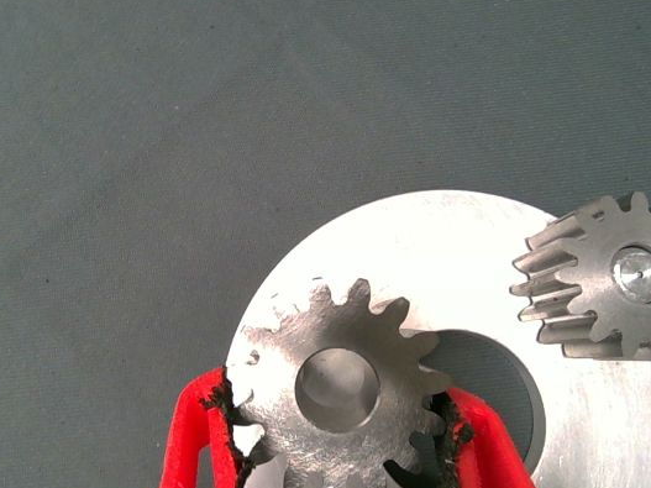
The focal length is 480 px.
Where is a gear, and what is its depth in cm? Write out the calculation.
Position in the image: (596, 268)
Opposite edges: (591, 203), (591, 357)
Size in the image = 357 − 203 = 154 px
True size ≈ 4.0 cm
Depth = focal length × true size / size in the image = 480 × 4.0 / 154 = 12.5 cm
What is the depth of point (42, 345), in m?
0.147
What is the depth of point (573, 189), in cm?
15.4
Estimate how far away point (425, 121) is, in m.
0.159
